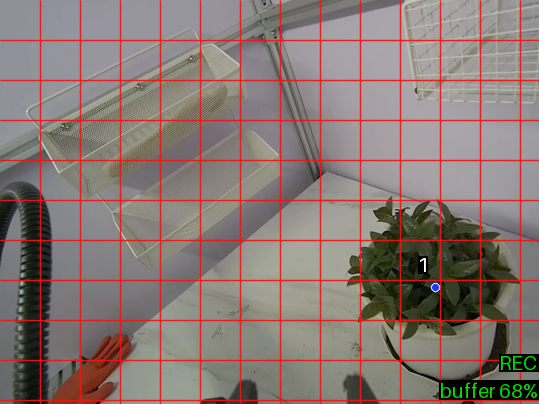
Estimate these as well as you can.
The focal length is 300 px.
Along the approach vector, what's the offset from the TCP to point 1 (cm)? 16.3
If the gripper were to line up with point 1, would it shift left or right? right
